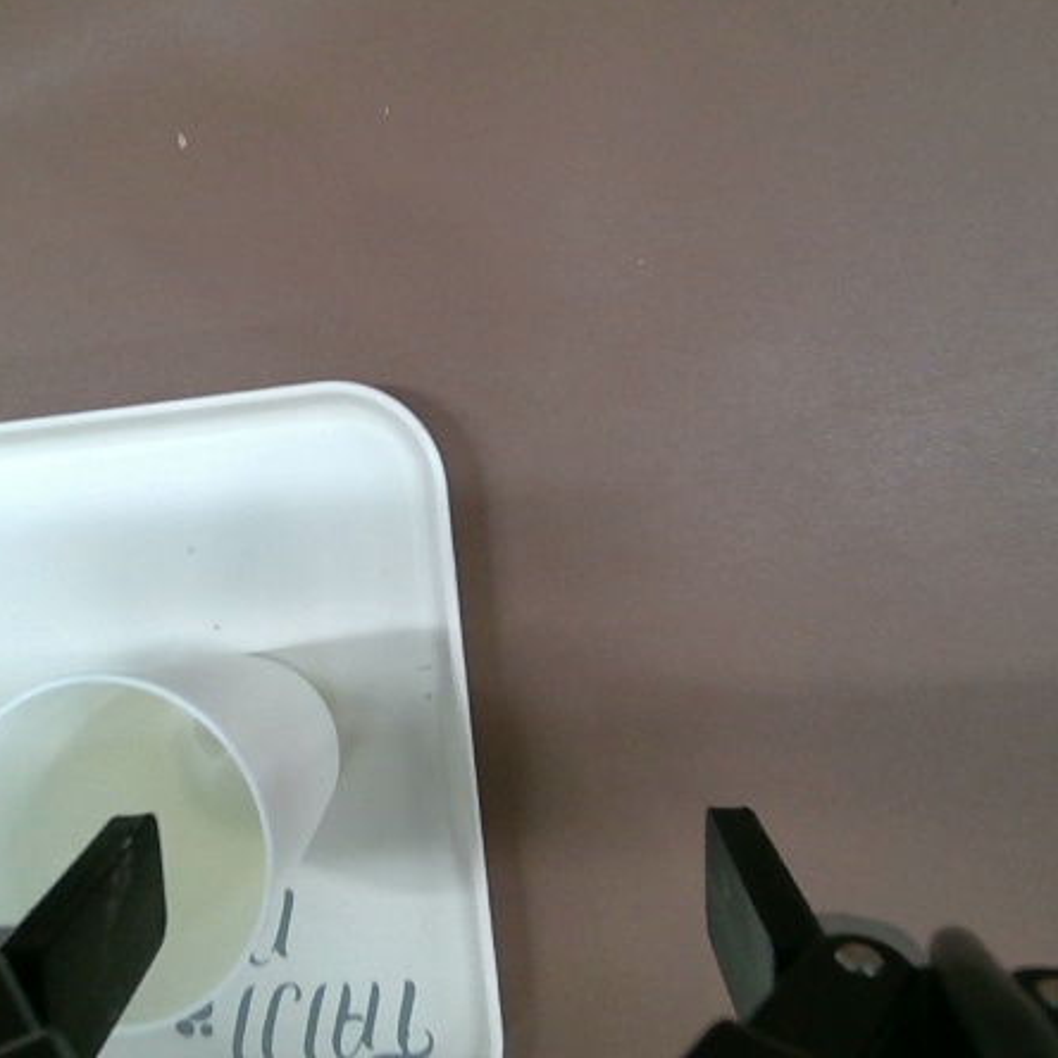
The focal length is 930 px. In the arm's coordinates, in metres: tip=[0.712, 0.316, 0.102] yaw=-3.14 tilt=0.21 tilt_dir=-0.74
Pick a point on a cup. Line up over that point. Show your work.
Cup: at (208, 825)
Where the gripper would land: (510, 702)
Offset right in the picture ≈ -0.092 m
Offset up in the picture ≈ -0.039 m
Picture right, in the arm's axes = (cos(yaw), sin(yaw)) = (cos(-3.14), sin(-3.14)) = (-1.000, -0.002)
Picture up, in the arm's axes = (-sin(yaw), cos(yaw)) = (0.002, -1.000)
Move = offset right × picture right + offset up × picture up = -0.092 × (-1.000, -0.002) + (-0.039) × (0.002, -1.000) = (0.092, 0.039) m
Goal = tip + move = (0.712, 0.316) + (0.092, 0.039) = (0.804, 0.355) m
Length of the move = √(0.092² + 0.039²) = 0.100 m
Lined up to begin with (within 0.02 m)? 0.100 ≥ 0.02, so no
